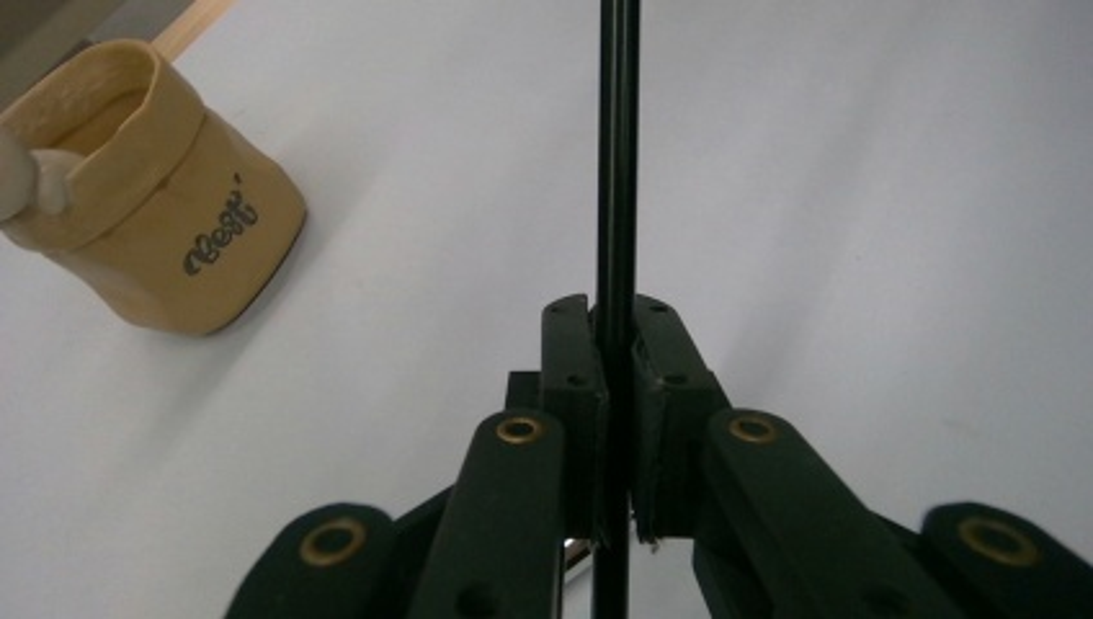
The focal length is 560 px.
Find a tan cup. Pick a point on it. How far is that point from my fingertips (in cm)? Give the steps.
Where the fingertips would meet: at (598, 341), depth ≈ 11.2 cm
Tan cup: at (176, 228), depth ≈ 18.9 cm
Ahead = object depth - fingertip depth = 18.9 - 11.2 = 7.7 cm
Right of the fingertips ≈ -13.6 cm
Down from the fingertips ≈ -3.4 cm
Total distance = √(ahead² + right² + down²) = √(7.7² + (-13.6)² + (-3.4)²) = 16.0 cm
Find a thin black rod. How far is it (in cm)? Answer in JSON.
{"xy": [609, 586], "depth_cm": 9.5}
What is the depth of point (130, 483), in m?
0.205
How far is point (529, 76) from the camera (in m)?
0.242
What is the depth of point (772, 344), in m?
0.161
